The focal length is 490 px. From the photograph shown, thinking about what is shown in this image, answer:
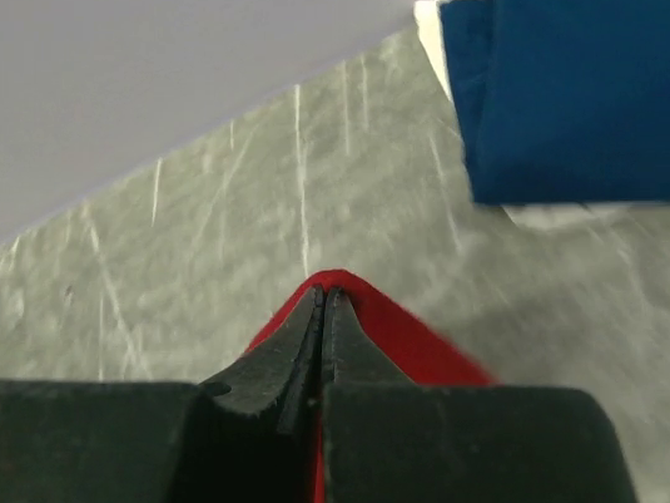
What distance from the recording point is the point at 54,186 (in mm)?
464

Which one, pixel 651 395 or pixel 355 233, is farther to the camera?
pixel 355 233

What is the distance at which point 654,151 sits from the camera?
0.910 ft

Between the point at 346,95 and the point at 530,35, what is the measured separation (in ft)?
0.52

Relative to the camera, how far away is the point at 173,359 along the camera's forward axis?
0.41 metres

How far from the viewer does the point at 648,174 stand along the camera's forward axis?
0.28m

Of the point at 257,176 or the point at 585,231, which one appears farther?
the point at 257,176

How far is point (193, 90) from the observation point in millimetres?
410

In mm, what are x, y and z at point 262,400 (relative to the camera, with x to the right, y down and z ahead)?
(-10, 21, 70)

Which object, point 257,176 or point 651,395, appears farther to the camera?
point 257,176

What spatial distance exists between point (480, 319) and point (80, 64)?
338mm

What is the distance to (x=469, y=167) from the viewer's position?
334mm

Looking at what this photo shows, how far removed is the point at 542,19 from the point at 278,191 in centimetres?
23.2

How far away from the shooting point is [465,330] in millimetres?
336

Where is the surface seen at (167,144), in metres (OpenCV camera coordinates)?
(-0.157, -0.100, 0.460)

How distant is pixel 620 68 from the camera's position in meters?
0.28

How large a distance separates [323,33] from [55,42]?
195 millimetres
